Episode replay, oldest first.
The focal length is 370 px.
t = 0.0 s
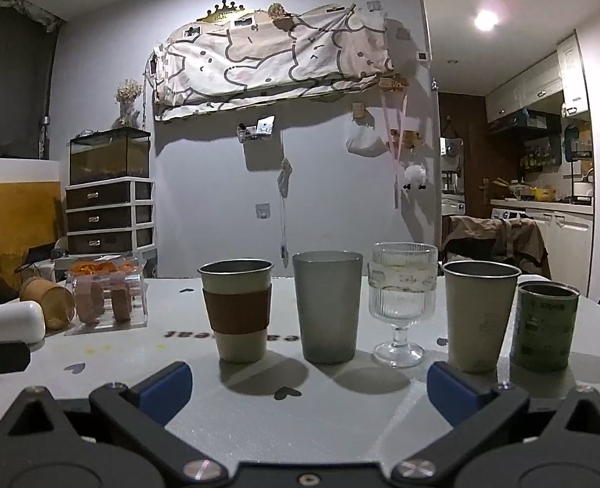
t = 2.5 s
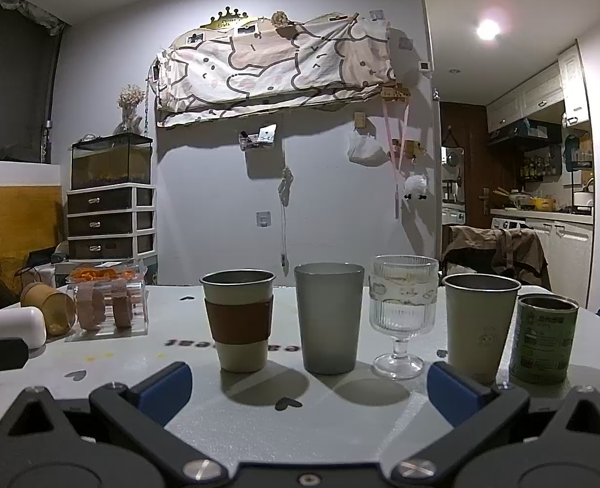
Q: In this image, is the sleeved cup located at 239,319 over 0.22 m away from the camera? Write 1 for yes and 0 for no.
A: 1
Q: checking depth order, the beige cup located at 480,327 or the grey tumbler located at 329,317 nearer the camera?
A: beige cup
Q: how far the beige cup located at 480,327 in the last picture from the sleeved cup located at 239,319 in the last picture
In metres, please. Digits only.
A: 0.24
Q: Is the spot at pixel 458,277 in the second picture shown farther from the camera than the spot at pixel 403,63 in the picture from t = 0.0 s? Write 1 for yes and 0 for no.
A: 0
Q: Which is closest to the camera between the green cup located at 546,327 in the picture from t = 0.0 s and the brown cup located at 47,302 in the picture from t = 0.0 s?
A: green cup
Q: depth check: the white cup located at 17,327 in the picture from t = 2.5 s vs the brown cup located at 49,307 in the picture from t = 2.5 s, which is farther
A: brown cup
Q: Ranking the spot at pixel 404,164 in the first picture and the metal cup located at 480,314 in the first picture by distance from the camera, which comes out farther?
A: spot at pixel 404,164 in the first picture
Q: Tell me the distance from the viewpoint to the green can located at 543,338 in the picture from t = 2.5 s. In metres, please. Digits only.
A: 0.30
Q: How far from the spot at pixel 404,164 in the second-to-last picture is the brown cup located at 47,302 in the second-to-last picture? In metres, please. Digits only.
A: 1.20
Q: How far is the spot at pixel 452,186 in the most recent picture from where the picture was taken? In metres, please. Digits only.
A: 3.29
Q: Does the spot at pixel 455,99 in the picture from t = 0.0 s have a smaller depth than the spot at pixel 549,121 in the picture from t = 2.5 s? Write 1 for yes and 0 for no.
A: 0
